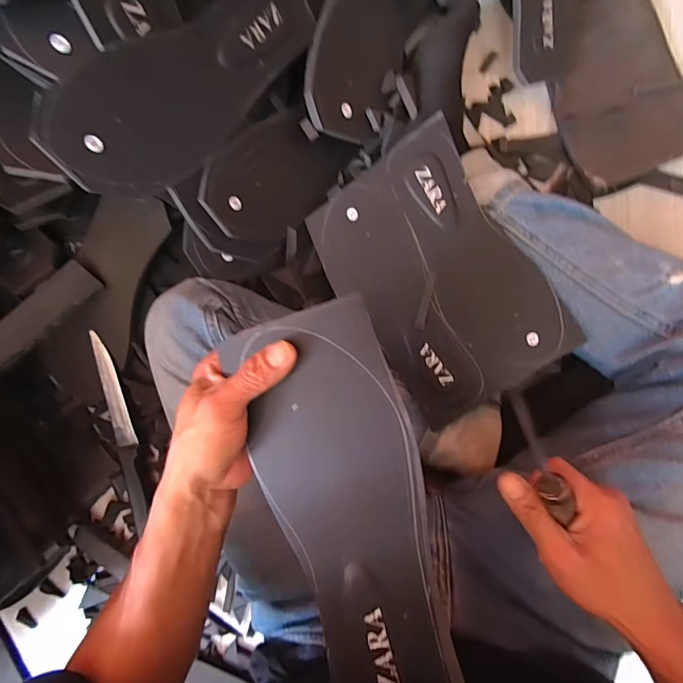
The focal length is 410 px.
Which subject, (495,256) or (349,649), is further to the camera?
(495,256)

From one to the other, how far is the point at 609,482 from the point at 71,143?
19.70 inches

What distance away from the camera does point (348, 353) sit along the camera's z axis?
25.7 centimetres

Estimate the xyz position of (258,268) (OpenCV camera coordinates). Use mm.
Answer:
(-89, -78, 434)

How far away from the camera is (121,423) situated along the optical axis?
47.8 cm

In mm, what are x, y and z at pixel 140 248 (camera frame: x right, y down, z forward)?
(-214, -99, 432)

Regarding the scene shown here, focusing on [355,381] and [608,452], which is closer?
[355,381]

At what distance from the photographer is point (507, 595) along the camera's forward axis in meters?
0.358

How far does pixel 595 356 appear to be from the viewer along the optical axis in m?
0.402

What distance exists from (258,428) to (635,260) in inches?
14.15

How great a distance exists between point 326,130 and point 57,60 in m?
0.223

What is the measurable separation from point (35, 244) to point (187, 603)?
1.295ft

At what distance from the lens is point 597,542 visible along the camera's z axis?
0.901 feet

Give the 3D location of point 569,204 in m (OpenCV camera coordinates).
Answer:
(0.229, -0.139, 0.411)

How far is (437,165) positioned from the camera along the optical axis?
15.76 inches

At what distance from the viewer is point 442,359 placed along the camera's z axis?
0.424 meters

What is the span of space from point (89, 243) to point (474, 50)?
497mm

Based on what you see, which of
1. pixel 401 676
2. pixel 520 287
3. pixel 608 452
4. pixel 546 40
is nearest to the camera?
pixel 401 676

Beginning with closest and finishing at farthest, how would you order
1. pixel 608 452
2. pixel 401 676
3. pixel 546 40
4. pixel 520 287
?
pixel 401 676 < pixel 608 452 < pixel 520 287 < pixel 546 40

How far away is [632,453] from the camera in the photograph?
1.130 feet

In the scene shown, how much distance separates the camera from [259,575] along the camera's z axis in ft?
1.260

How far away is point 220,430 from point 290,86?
0.361 m
